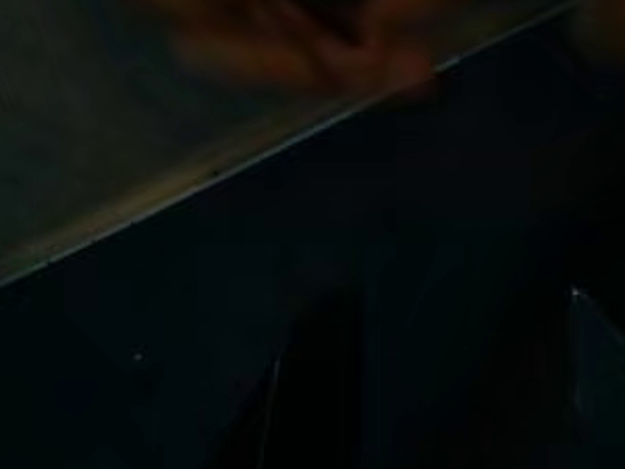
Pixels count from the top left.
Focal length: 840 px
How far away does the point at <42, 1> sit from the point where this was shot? 66.0cm
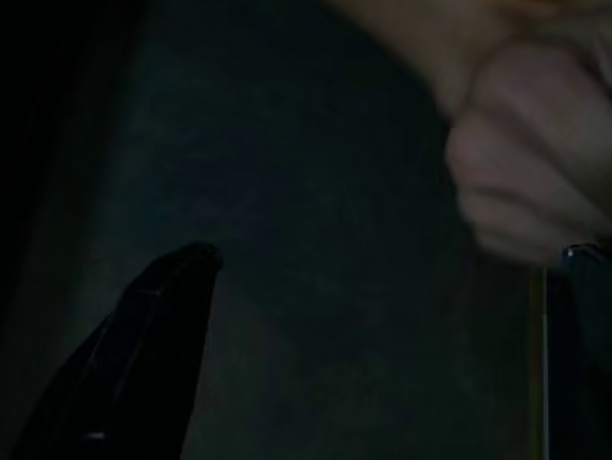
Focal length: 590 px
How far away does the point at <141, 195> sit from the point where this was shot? 48.1cm
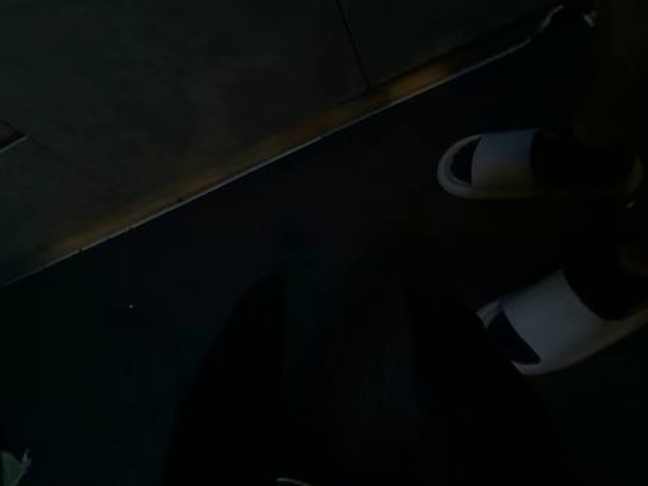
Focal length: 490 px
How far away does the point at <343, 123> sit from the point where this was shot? 80.9cm
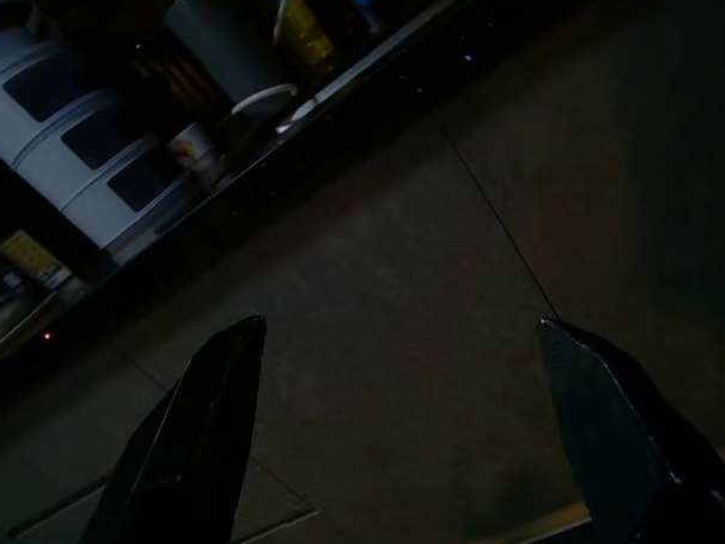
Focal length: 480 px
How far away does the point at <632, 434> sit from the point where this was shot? 7.4cm
